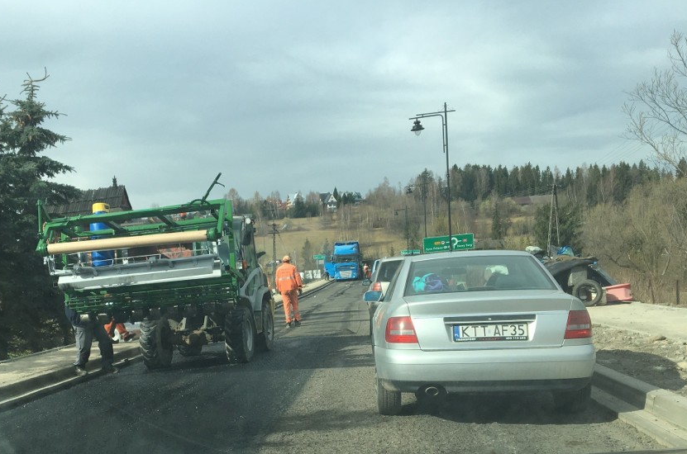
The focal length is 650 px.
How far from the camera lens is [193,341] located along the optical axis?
10.5 m

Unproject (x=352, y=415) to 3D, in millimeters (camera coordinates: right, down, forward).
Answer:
(87, 1818, 6298)

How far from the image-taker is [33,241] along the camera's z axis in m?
21.4

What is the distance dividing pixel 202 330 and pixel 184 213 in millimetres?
1939

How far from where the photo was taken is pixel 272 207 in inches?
2892

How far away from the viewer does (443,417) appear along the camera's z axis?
6.05 meters

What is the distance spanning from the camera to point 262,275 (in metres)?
12.9

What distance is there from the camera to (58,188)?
24.2 metres

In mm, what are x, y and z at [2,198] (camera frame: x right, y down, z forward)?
(-10922, -912, 20871)

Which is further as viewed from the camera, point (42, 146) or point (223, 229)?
point (42, 146)

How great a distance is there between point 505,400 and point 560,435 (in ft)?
4.80

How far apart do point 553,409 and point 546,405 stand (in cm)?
24

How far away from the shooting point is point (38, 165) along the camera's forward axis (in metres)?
23.5

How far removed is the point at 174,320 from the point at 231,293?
5.54 feet

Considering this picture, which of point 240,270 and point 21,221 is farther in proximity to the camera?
point 21,221

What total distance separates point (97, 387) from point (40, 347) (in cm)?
1466

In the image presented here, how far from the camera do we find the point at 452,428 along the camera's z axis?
5.60 meters

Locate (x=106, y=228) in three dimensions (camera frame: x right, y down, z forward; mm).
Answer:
(-3668, 19, 10093)

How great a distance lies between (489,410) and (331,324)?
11402 millimetres

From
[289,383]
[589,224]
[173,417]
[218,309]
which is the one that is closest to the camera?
[173,417]

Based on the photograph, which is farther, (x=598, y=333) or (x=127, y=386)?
(x=598, y=333)

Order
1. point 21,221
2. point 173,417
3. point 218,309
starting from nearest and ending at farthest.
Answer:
point 173,417 < point 218,309 < point 21,221

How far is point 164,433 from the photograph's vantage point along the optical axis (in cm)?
583
